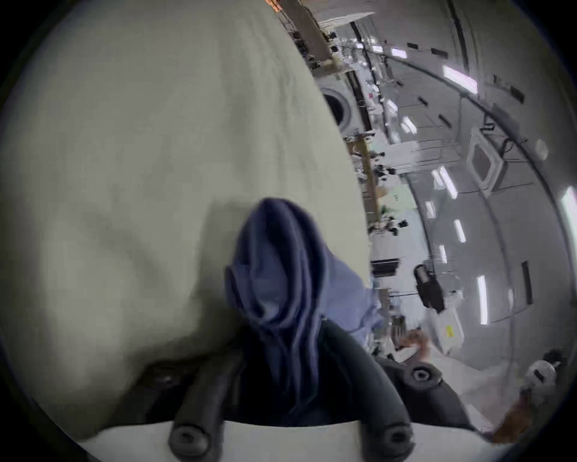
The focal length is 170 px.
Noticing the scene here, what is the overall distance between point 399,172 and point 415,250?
3.228 m

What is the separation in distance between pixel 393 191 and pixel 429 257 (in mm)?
3274

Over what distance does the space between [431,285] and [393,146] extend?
7.369 meters

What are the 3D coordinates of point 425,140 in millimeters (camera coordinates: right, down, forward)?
(5527, -3671, 4838)

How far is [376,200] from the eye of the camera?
196.8cm

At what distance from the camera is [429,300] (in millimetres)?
264

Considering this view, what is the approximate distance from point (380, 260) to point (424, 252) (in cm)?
206.9

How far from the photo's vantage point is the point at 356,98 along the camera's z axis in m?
0.991

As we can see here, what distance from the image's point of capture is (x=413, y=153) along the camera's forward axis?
5055 mm

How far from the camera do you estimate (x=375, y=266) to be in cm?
536.5

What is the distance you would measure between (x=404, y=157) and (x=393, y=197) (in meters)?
2.189

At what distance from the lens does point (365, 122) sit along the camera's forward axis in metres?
1.176

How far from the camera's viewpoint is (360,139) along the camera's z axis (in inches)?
52.35

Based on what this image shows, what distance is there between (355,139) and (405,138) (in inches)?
275.44

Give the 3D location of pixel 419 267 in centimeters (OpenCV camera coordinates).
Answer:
(29.9, 8.3, 31.1)

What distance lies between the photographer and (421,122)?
4.857 meters

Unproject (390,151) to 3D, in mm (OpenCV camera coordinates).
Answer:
(4019, -3148, 5525)

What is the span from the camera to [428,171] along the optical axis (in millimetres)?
5505
